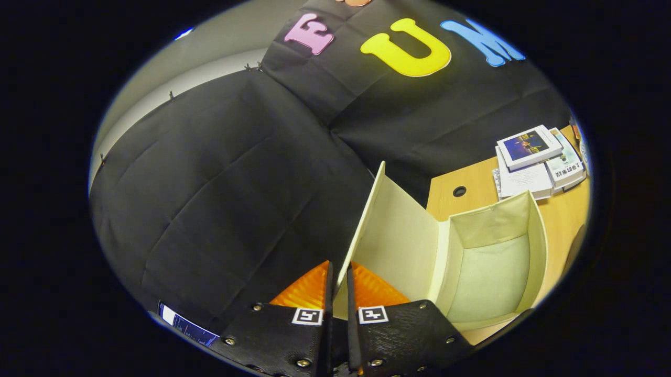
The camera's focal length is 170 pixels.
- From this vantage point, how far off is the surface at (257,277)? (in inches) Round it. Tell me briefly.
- Seen from the camera, the surface at (257,277) lies at a depth of 19in.
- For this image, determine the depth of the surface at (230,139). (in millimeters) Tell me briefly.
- The camera is separated from the surface at (230,139) by 544mm.
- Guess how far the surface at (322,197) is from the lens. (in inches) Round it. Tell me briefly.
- From where the picture was taken, the surface at (322,197) is about 29in away.
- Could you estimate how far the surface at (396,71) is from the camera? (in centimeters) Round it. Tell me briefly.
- Along the camera's viewing axis, the surface at (396,71) is 48cm out.
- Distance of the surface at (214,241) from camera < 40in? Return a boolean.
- true
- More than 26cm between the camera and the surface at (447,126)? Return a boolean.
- true
